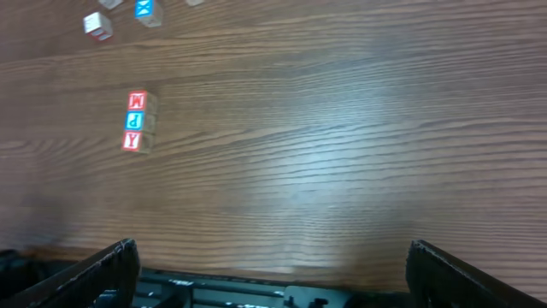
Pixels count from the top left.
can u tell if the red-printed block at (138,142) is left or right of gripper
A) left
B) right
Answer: A
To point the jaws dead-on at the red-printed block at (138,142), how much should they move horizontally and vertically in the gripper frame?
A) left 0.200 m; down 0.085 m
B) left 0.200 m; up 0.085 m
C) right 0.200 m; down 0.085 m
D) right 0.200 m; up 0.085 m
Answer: A
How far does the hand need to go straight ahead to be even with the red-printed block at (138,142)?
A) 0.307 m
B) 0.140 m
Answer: A
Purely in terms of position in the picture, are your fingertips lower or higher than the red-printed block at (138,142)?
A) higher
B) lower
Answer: B
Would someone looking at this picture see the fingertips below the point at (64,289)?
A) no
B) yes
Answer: A
